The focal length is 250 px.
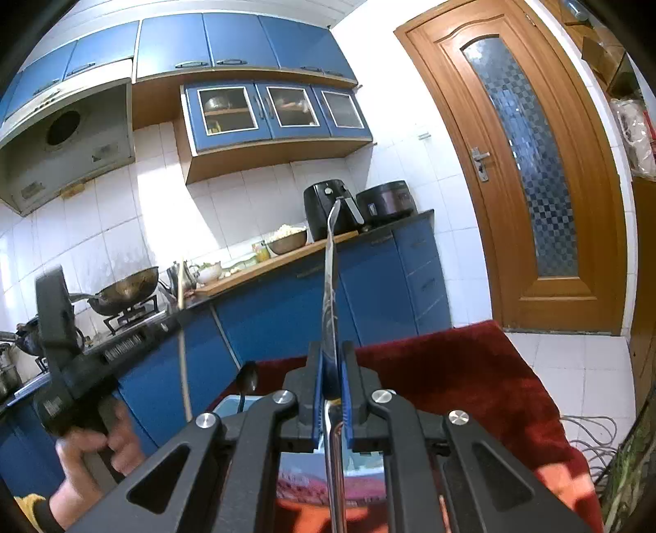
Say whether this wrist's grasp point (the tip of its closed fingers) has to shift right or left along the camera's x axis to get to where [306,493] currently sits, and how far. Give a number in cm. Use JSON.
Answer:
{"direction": "left", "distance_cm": 2.3}

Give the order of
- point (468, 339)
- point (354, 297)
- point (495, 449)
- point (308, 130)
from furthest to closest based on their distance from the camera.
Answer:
point (308, 130)
point (354, 297)
point (468, 339)
point (495, 449)

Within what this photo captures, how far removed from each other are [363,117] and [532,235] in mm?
1216

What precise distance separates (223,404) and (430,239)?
135.6 cm

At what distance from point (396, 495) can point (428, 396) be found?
0.996ft

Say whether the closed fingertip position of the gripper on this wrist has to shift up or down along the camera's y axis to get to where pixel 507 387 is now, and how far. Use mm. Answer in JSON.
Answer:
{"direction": "down", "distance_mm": 91}

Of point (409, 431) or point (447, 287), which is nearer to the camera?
point (409, 431)

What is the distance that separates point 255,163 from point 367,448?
1.372 m

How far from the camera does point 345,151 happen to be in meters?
1.475

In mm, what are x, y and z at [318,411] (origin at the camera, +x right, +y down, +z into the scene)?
(-3, 42, 77)

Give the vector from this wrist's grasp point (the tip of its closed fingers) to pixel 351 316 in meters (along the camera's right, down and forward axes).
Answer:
(0.089, 0.088, 0.840)

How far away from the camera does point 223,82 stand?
81.7 cm

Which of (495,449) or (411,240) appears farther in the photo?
(411,240)

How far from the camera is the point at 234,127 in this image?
0.874 m

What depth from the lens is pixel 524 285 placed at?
1045mm

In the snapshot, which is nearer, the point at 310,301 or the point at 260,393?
the point at 260,393

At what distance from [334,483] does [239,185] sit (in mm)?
1358

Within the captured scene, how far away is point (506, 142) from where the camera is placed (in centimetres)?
83.9

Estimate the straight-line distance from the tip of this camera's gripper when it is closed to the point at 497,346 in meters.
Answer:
0.335

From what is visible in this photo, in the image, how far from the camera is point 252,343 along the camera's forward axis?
2.391ft

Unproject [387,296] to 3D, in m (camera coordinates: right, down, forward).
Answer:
(0.263, 0.053, 1.101)

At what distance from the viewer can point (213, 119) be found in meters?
0.819

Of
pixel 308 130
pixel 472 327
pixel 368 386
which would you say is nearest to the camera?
pixel 368 386

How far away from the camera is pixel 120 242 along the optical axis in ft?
2.769

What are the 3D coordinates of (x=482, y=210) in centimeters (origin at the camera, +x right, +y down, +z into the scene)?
(80.0, -38.8, 109.4)

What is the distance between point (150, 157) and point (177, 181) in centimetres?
22.1

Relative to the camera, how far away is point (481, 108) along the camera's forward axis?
0.844 meters
